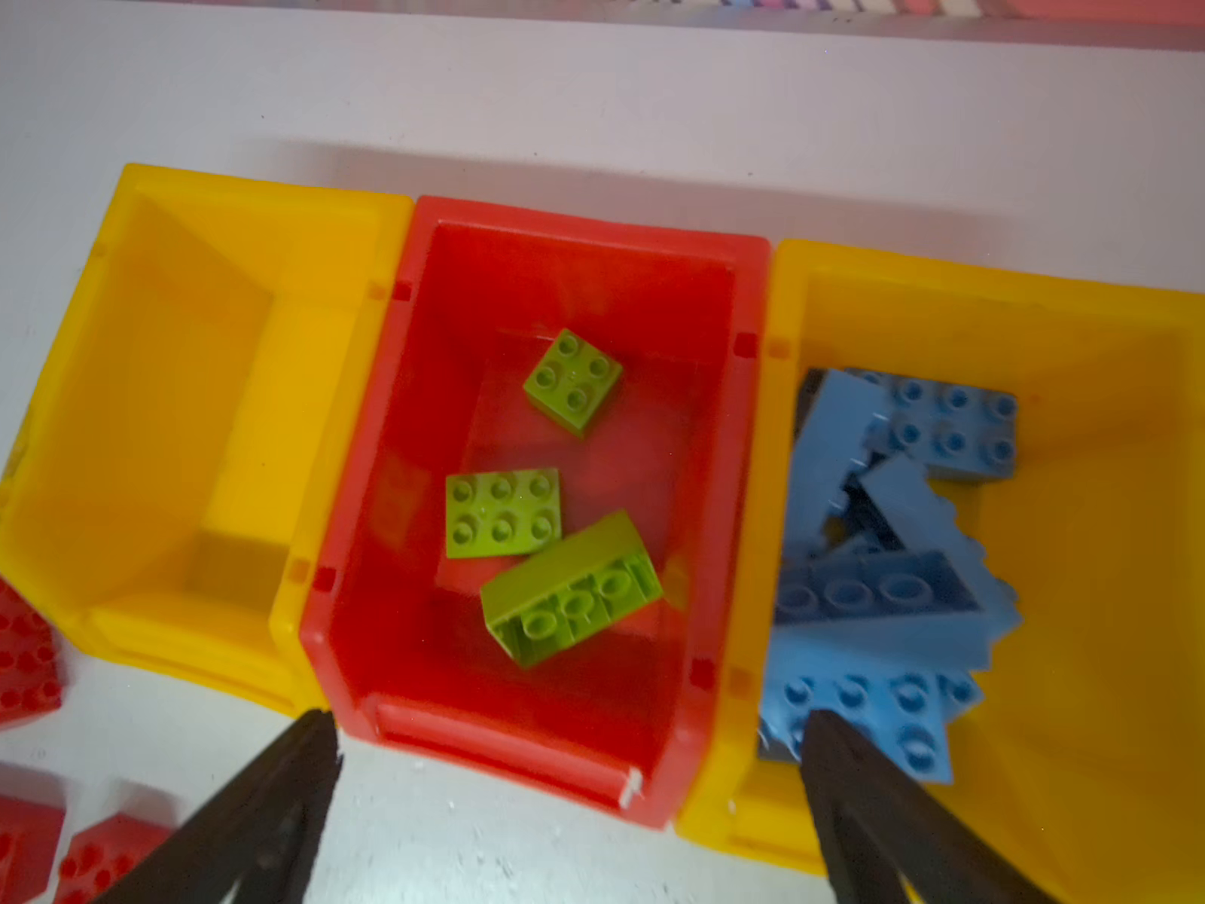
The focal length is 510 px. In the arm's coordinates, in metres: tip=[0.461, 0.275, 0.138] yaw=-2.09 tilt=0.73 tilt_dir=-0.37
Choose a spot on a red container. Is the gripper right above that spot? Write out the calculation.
Red container: pixel (494, 752)
Spot straight below the gripper: (598, 653)
Offset right in the picture ≈ -0.034 m
Offset up in the picture ≈ -0.027 m
Picture right, in the arm's axes = (cos(yaw), sin(yaw)) = (cos(-2.09), sin(-2.09)) = (-0.496, -0.868)
Picture up, in the arm's axes = (-sin(yaw), cos(yaw)) = (0.868, -0.496)
Move = offset right × picture right + offset up × picture up = -0.034 × (-0.496, -0.868) + (-0.027) × (0.868, -0.496) = (-0.007, 0.043) m
Target = tip + move = (0.461, 0.275) + (-0.007, 0.043) = (0.454, 0.318) m
Distance to move = √((-0.007)² + 0.043²) = 0.044 m
Lined up (within 0.02 m)? 0.044 ≥ 0.02, so no
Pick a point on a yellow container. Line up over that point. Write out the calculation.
Yellow container: pixel (1121, 548)
Spot straight below the gripper: (598, 653)
Offset right in the picture ≈ 0.162 m
Offset up in the picture ≈ 0.034 m
Picture right, in the arm's axes = (cos(yaw), sin(yaw)) = (cos(-2.09), sin(-2.09)) = (-0.496, -0.868)
Picture up, in the arm's axes = (-sin(yaw), cos(yaw)) = (0.868, -0.496)
Move = offset right × picture right + offset up × picture up = 0.162 × (-0.496, -0.868) + 0.034 × (0.868, -0.496) = (-0.051, -0.157) m
Target = tip + move = (0.461, 0.275) + (-0.051, -0.157) = (0.410, 0.118) m
Distance to move = √((-0.051)² + (-0.157)²) = 0.165 m
Lined up to begin with (within 0.02 m)? 0.165 ≥ 0.02, so no
